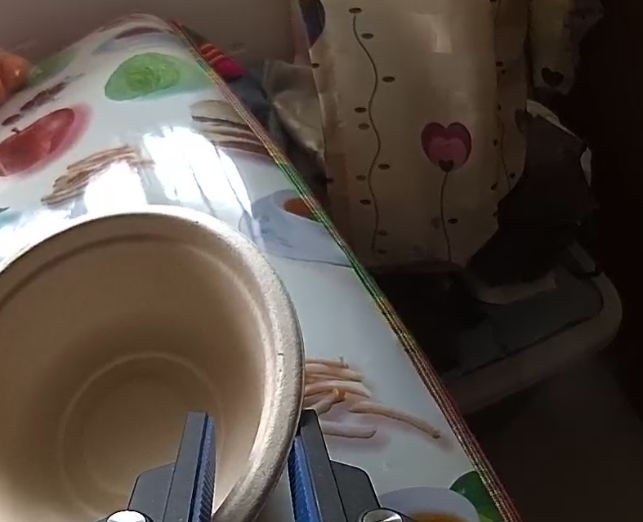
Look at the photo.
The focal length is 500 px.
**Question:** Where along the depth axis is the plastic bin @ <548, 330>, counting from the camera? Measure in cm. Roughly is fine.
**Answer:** Approximately 58 centimeters

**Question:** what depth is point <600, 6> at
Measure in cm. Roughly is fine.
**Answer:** Approximately 60 centimeters

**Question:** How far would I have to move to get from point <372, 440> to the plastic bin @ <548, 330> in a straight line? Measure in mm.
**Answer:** Approximately 500 millimeters

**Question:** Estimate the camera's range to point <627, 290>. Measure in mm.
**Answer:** Approximately 716 millimeters

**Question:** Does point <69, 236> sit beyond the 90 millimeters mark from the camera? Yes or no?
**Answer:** Yes

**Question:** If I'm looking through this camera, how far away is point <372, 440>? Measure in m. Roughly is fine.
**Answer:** Approximately 0.16 meters

